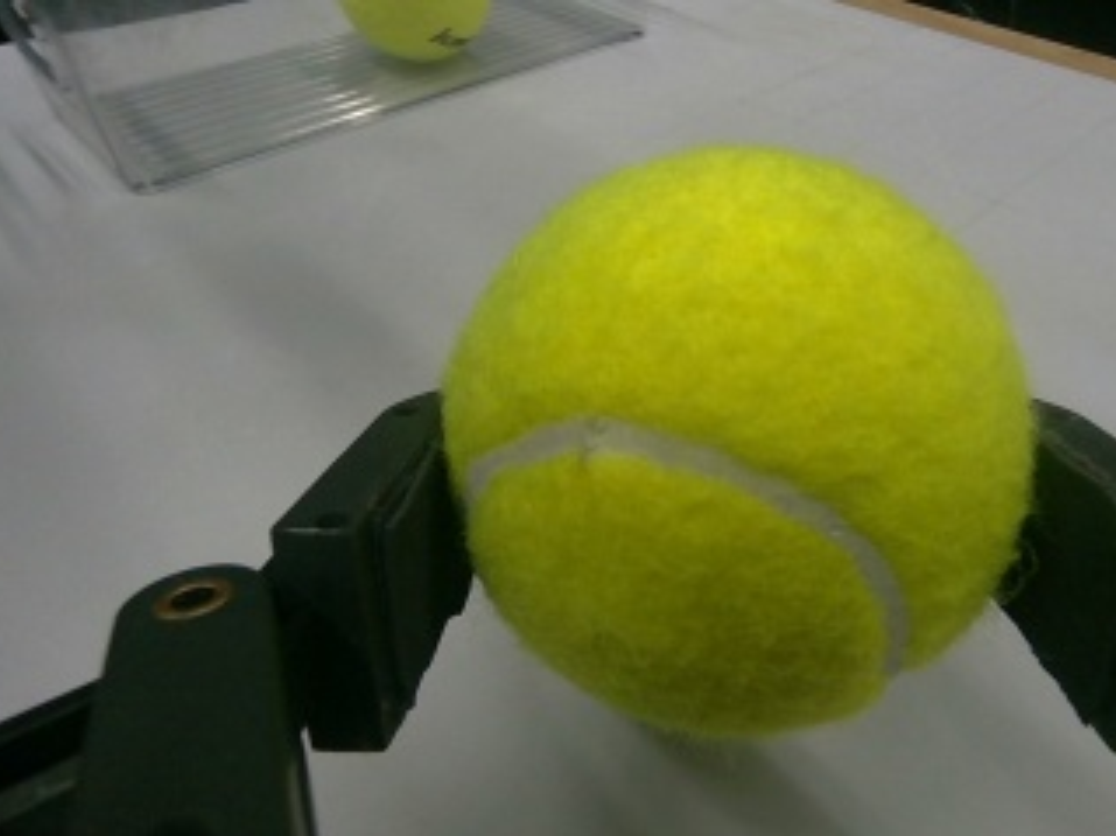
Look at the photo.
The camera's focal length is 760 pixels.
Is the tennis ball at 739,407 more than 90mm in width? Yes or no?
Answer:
no
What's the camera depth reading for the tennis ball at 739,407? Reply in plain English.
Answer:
Maybe 57mm.
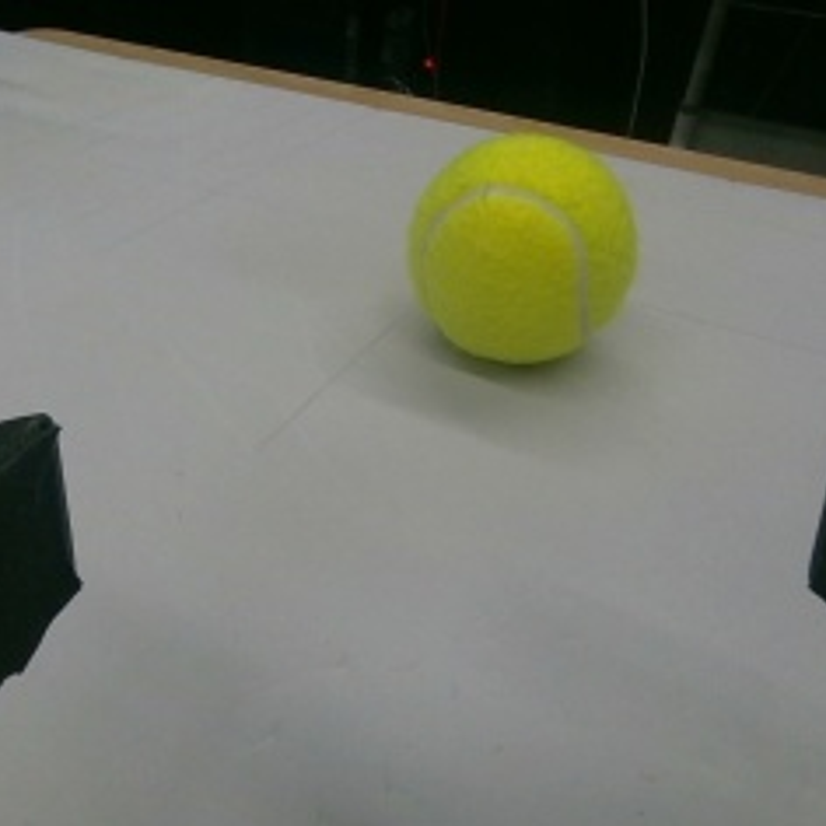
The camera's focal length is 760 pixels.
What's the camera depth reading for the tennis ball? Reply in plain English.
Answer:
Maybe 198mm.
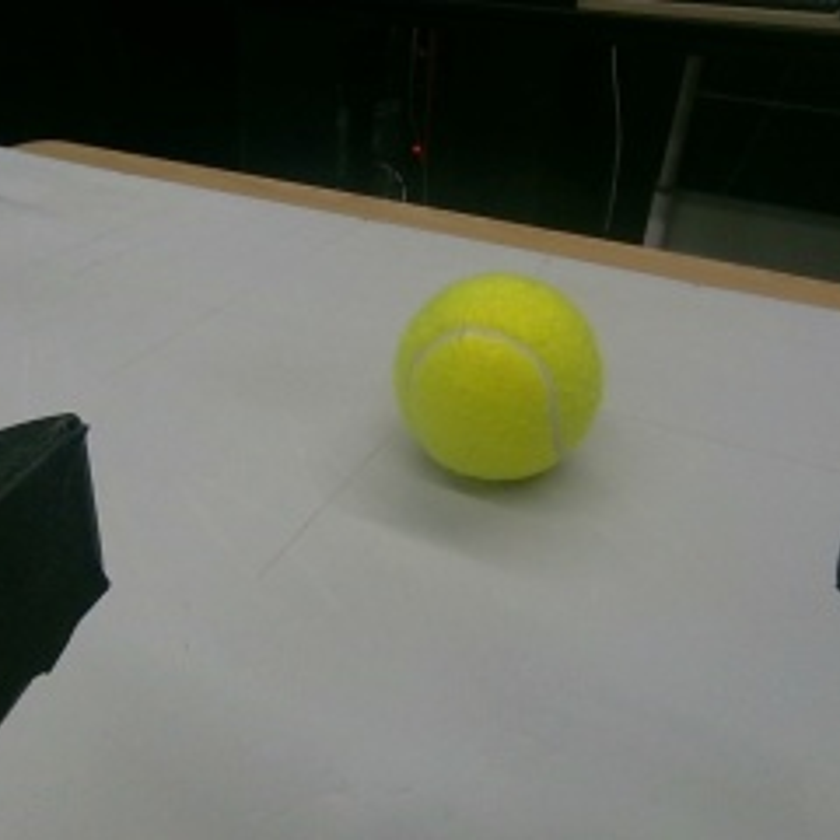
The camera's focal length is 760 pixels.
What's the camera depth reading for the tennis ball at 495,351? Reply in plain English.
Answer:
Maybe 219mm.
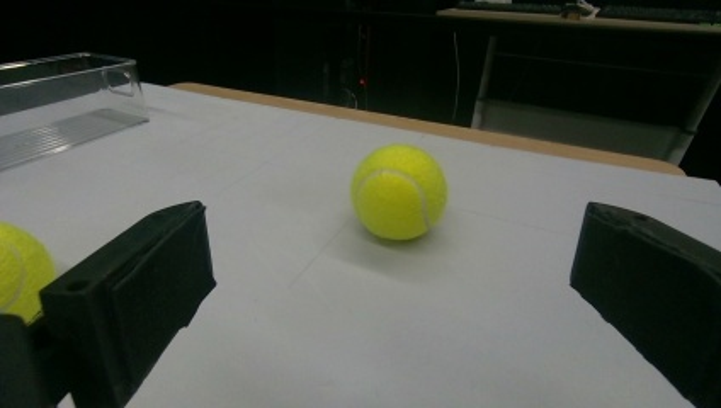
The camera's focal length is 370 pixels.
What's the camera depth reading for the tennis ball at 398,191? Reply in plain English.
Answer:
Maybe 230mm.
